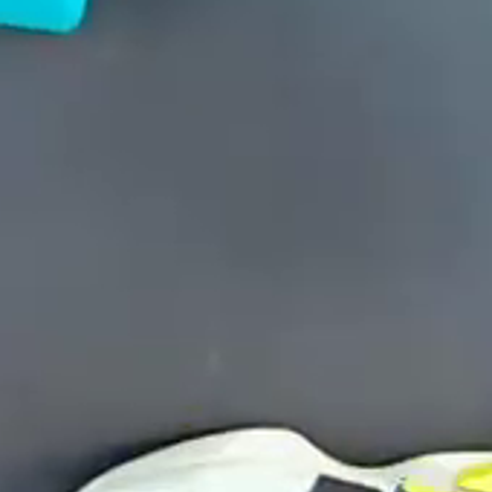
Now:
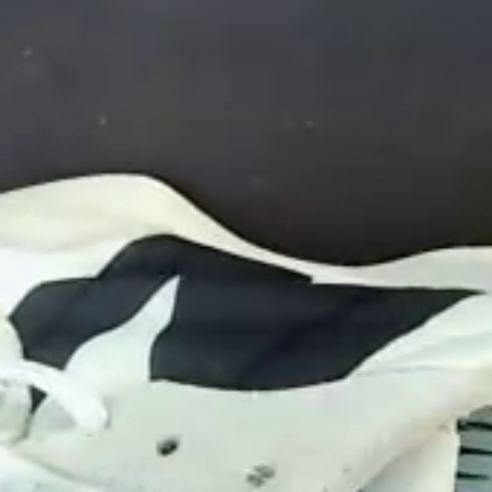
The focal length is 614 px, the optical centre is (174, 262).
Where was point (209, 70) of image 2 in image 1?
[322, 373]
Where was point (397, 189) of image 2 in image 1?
[402, 430]
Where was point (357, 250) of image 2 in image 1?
[379, 459]
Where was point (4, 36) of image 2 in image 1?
[196, 336]
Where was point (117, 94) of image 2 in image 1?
[269, 381]
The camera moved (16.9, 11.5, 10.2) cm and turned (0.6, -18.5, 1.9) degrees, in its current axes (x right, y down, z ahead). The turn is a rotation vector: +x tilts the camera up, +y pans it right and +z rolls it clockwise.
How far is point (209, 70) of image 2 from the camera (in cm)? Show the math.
In image 1: (322, 373)
Lens distortion: too large to triangulate
Depth by eye ~ 17.5 cm
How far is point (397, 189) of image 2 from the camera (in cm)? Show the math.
In image 1: (402, 430)
Lens distortion: too large to triangulate
Depth by eye ~ 16.6 cm
